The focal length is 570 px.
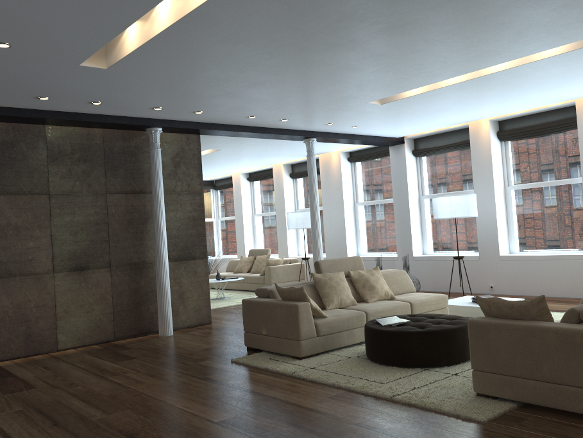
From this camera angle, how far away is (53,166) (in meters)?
7.29

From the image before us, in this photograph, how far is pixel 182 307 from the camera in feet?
27.4

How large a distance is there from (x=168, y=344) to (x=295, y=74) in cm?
370

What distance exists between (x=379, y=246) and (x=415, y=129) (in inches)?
118

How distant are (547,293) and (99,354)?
681cm

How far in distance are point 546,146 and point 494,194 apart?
1124 millimetres

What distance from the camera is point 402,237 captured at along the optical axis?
11344 millimetres

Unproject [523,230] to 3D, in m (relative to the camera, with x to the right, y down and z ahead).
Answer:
(3.95, 0.19, 9.77)

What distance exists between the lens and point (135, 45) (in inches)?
193

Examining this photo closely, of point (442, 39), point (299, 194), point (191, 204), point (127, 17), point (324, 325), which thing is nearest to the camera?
point (127, 17)

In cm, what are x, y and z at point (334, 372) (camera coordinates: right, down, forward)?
(39, 140, 522)

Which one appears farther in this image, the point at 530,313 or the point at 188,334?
the point at 188,334

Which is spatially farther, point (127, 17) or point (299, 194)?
point (299, 194)

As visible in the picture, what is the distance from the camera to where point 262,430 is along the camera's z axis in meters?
3.86

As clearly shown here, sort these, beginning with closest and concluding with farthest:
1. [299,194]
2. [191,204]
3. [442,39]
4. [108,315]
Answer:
[442,39]
[108,315]
[191,204]
[299,194]

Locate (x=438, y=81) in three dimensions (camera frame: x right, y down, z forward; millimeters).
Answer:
(1764, -1645, 6841)

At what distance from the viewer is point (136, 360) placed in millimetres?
6366

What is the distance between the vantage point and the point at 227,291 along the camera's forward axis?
13.2 metres

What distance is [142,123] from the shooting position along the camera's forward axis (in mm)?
7657

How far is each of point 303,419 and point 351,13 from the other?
121 inches

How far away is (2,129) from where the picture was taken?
6921mm

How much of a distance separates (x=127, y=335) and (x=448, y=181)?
6.53 m

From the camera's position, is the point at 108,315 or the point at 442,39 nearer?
the point at 442,39
